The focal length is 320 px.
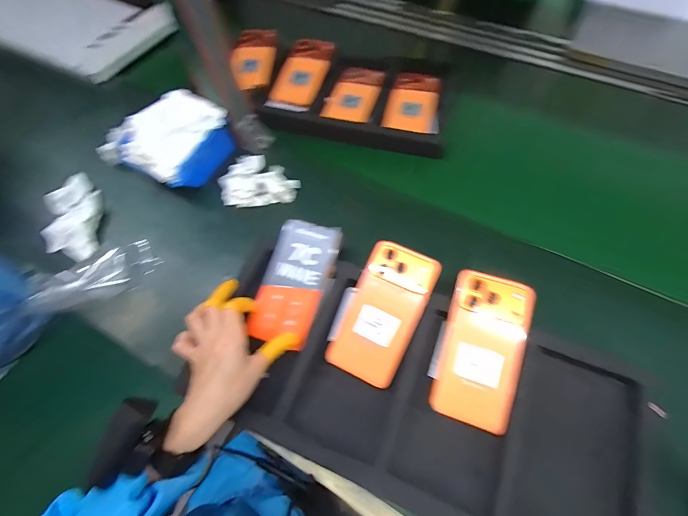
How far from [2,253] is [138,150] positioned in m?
0.418

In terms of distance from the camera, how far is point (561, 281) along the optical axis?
0.417 metres

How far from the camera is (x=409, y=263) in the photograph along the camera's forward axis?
0.391 meters

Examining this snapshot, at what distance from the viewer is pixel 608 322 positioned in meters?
0.384

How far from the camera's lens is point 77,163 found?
0.689 metres

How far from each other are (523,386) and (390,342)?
146 millimetres

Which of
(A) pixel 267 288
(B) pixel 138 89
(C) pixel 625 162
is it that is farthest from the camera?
(C) pixel 625 162

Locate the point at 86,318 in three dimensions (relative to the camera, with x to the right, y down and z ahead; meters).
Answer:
(-0.349, 0.082, 0.434)

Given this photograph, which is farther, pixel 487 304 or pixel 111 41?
pixel 111 41

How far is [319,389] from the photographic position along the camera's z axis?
0.365m

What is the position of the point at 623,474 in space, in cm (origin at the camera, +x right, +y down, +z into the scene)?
(27.3, 21.1, 31.3)

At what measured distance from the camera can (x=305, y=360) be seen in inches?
14.75

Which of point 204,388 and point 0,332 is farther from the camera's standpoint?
point 0,332

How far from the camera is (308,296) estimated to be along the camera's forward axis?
405 mm

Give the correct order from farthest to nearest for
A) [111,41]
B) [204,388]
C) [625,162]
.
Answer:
[625,162] → [111,41] → [204,388]

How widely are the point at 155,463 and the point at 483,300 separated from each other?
369 mm

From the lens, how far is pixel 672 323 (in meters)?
0.345

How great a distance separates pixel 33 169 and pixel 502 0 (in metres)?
1.378

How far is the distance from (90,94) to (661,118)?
1.570 m

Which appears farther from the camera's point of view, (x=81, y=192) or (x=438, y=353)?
(x=81, y=192)

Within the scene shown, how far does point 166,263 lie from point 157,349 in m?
0.139

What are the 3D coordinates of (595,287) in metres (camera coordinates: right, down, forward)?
(0.311, 0.037, 0.397)

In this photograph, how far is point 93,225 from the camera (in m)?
0.482
